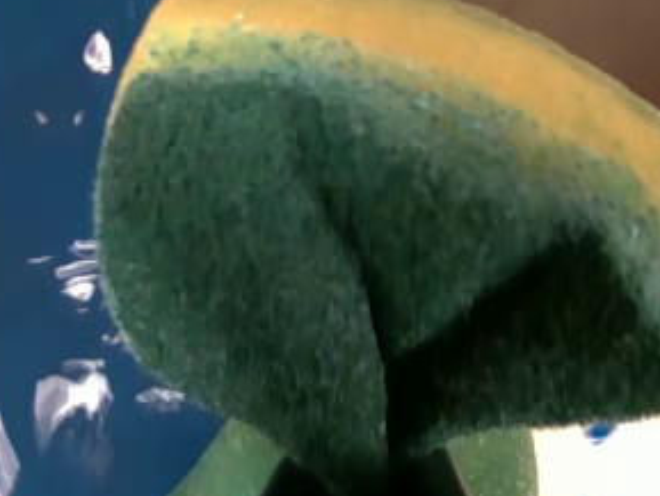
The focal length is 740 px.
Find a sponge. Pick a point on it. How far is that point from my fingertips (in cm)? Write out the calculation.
Where the fingertips would meet: pixel (363, 456), depth ≈ 9.5 cm
Sponge: pixel (432, 252), depth ≈ 7.8 cm
Ahead = object depth − fingertip depth = 7.8 − 9.5 = -1.7 cm
Right of the fingertips ≈ 0.7 cm
Down from the fingertips ≈ -2.8 cm
Straight-line distance = √(ahead² + right² + down²) = √((-1.7)² + 0.7² + (-2.8)²) = 3.3 cm
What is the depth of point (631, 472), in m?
0.290
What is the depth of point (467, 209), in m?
0.076
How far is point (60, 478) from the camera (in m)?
0.227
